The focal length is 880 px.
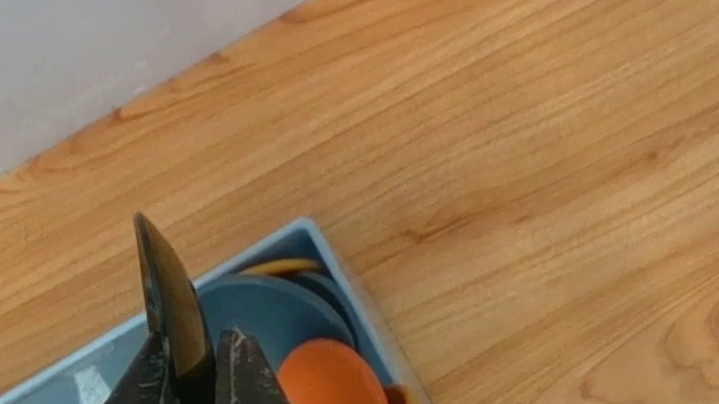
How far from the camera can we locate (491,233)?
27.5 cm

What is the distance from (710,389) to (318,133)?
0.136m

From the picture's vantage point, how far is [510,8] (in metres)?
0.290

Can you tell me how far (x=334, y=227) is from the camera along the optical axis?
0.283 meters

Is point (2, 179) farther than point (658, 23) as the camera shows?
Yes

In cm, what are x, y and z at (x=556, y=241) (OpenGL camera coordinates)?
(5.6, -1.2, -27.2)

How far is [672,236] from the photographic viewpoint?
268 mm

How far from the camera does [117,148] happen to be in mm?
301

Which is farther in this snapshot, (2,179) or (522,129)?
(2,179)

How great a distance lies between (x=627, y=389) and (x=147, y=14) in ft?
0.579

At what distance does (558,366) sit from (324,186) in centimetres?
8.9

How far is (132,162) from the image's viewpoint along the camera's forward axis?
299 millimetres

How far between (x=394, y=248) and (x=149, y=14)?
10.4 cm

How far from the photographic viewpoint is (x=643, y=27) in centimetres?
28.3

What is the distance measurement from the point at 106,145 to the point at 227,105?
0.151 feet

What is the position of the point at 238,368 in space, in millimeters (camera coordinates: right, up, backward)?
(-18, -24, -123)

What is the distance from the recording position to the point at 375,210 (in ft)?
0.926

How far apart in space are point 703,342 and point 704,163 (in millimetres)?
51

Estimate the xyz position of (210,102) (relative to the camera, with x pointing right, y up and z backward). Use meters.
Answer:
(-0.052, 0.034, -0.299)

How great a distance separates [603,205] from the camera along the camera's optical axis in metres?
0.273
